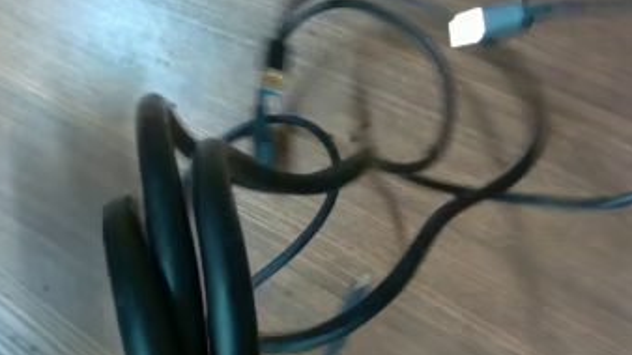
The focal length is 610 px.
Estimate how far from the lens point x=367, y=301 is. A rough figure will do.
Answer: Approx. 0.38 metres.
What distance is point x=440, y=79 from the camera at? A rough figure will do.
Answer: Approx. 0.39 metres.
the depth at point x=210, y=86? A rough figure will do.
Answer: Approx. 0.41 metres.
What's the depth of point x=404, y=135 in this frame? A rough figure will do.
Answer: Approx. 0.39 metres.
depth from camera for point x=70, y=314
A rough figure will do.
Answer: Approx. 0.40 metres.
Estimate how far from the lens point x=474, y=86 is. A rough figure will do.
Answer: Approx. 0.39 metres.
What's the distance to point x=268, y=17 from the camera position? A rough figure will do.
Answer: Approx. 0.41 metres.
